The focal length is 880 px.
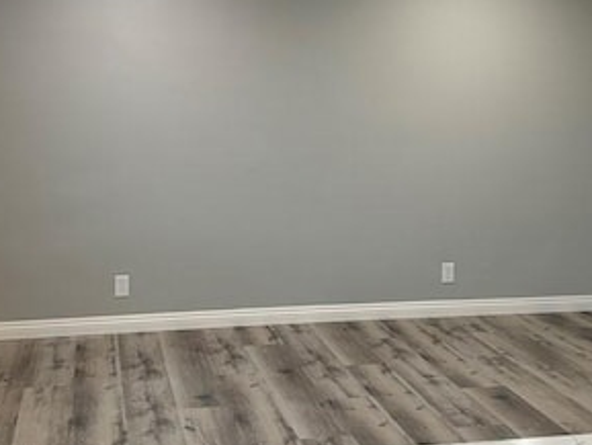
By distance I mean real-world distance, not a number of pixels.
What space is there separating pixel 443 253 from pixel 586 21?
5.57 ft

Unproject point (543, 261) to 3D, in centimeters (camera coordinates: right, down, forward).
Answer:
(157, 24, 555)

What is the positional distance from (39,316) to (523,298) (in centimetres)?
290

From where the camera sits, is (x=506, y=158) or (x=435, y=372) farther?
(x=506, y=158)

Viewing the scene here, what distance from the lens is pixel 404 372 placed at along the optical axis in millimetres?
4435

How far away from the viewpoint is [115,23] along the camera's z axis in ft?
15.8

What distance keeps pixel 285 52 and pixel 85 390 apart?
215cm

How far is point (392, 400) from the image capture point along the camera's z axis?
4.03 meters

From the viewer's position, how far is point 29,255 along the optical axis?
4.94 metres

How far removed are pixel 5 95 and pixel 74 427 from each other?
6.45 feet

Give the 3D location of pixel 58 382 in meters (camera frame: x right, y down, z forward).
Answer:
(-1.11, 0.74, 4.28)

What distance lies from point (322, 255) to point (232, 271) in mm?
541

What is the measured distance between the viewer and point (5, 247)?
4.90m

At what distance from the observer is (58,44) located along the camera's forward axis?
15.7ft

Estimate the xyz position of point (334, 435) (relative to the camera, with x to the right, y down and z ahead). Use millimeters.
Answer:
(160, 852, 3635)

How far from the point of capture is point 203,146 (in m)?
5.03

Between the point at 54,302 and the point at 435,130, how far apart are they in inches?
95.0

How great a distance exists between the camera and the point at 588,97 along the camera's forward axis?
5414 mm

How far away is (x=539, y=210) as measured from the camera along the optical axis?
549cm

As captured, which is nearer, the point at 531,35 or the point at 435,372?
the point at 435,372
